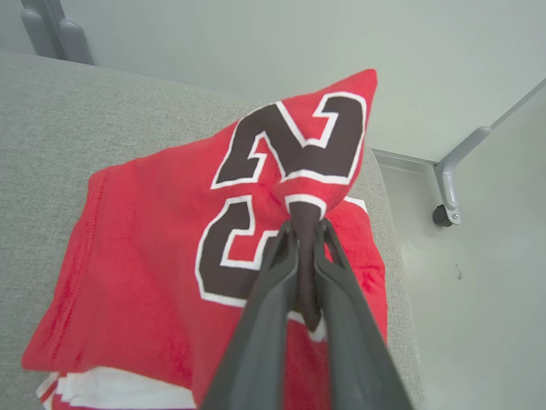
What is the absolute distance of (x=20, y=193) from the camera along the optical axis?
223mm

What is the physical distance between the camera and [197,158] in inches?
6.53

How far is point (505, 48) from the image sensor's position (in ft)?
1.706

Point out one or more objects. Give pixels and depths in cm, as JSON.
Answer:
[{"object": "wheeled grey frame leg", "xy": [451, 213], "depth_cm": 84.7}, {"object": "garment", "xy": [147, 250], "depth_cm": 18.0}, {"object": "pale floor", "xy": [528, 257], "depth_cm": 86.3}]

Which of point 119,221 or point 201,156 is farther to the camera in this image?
point 119,221

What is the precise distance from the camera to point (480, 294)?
30.34 inches

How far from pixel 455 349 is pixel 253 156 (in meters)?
0.804

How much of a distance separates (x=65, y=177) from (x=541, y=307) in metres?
1.151

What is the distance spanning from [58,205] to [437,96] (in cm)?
73.4

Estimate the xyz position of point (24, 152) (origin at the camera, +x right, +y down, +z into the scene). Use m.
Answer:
(-0.206, -0.043, 0.239)

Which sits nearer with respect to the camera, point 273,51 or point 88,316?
point 88,316

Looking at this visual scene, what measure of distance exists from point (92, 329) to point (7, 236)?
0.334ft

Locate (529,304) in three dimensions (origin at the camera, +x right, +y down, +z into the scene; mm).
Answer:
(759, 297, 756)

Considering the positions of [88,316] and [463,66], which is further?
[463,66]

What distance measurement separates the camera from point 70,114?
27.3 cm

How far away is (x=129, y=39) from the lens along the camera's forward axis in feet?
1.815

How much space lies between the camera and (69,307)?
0.586 feet

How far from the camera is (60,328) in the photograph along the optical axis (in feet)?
0.560
